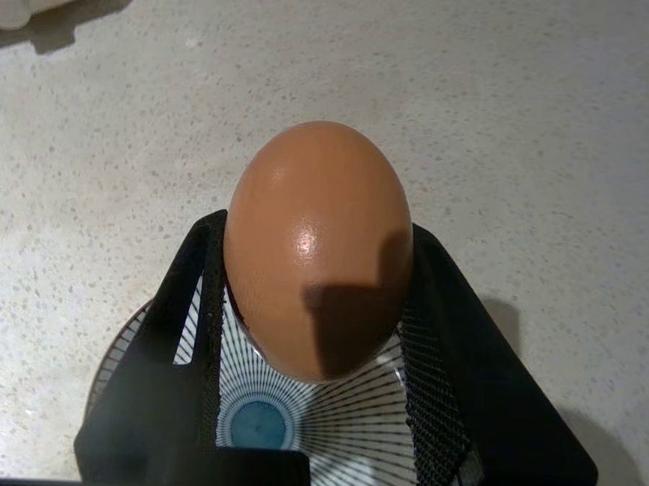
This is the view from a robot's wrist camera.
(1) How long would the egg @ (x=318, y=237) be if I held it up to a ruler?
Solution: That's around 5.5cm.
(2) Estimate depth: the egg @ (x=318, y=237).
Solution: It's about 8.7cm away.
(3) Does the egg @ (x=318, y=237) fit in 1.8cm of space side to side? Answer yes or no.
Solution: No
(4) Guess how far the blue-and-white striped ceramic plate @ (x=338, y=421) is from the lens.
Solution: I'd estimate 26.1cm.
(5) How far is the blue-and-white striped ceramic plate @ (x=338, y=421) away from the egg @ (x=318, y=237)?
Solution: It's about 20.2cm.
